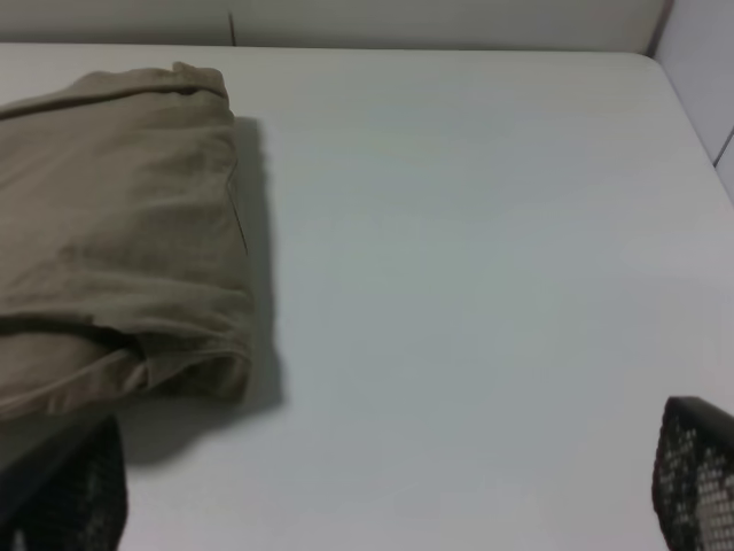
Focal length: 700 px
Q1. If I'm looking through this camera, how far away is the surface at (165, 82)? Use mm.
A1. 541 millimeters

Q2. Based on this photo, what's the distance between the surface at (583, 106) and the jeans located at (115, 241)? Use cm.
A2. 43.1 centimeters

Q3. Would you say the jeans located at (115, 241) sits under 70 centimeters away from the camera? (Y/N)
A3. Y

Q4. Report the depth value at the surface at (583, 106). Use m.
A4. 0.639 meters

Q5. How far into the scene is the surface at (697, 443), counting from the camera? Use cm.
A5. 9.9 centimeters

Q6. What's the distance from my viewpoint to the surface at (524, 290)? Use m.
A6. 0.496 meters

